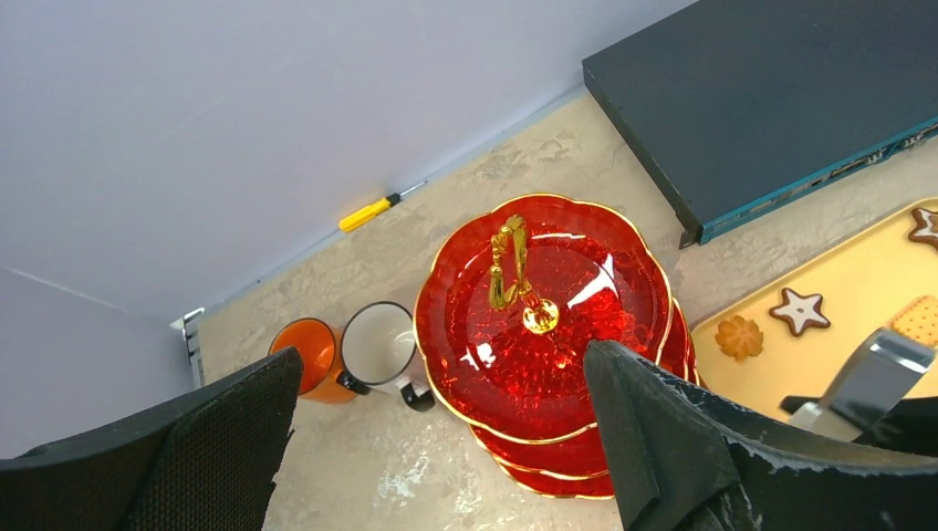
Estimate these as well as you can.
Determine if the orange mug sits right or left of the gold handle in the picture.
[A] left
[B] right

[A]

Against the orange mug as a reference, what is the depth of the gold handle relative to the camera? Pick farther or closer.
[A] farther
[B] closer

[B]

